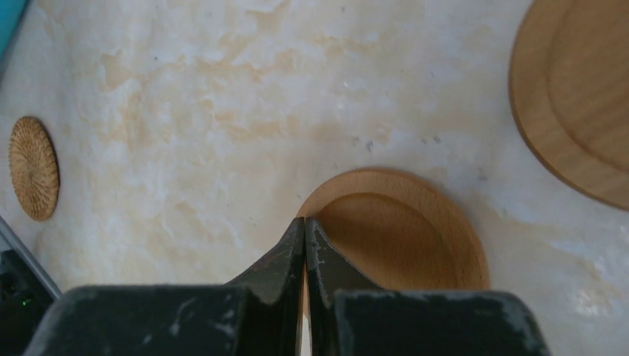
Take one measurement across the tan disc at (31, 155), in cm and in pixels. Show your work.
Physical size ~ 10.6 cm
Edges: (26, 116), (41, 220)
Size in the image = sqrt((41 - 26)**2 + (220 - 116)**2) = 105 px
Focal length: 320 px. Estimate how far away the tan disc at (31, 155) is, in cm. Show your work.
Distance = focal length * physical size / size in the image = 320 * 10.6 / 105 = 32.3 cm
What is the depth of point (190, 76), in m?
0.196
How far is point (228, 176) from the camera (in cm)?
18.7
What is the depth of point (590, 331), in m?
0.106
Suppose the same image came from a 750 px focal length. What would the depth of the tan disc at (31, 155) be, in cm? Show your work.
Distance = focal length * physical size / size in the image = 750 * 10.6 / 105 = 75.7 cm
